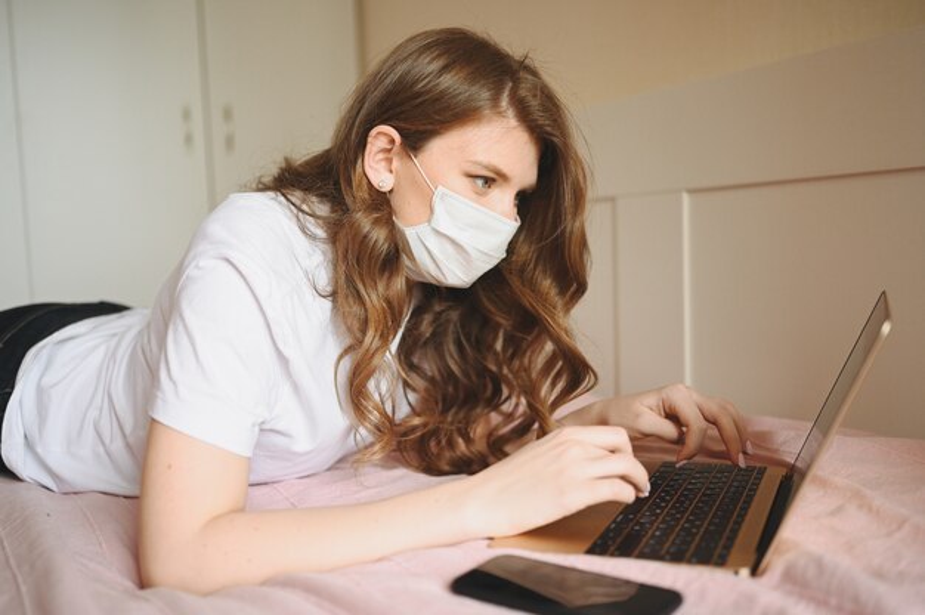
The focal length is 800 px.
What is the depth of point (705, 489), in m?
0.72
